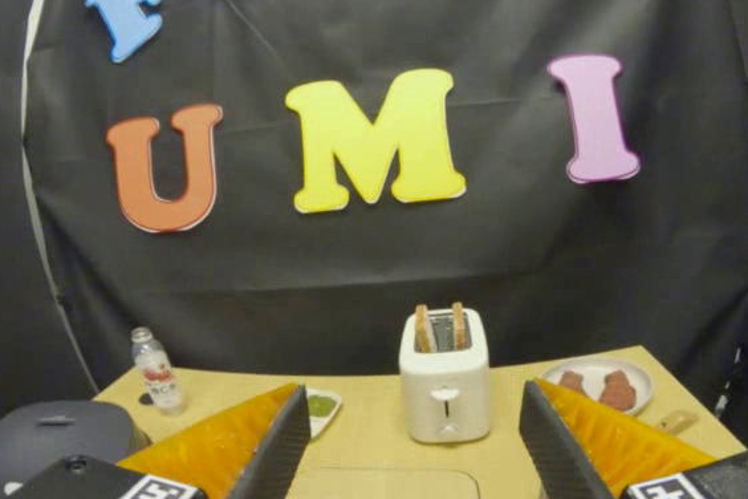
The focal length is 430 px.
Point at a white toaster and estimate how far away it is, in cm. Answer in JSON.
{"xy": [442, 376], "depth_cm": 53.4}
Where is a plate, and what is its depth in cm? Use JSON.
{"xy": [596, 365], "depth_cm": 68.8}
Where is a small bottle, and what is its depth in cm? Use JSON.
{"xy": [147, 349], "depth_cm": 59.7}
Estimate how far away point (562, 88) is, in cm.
83.2
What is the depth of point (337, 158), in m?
0.867
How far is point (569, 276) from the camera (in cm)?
86.6
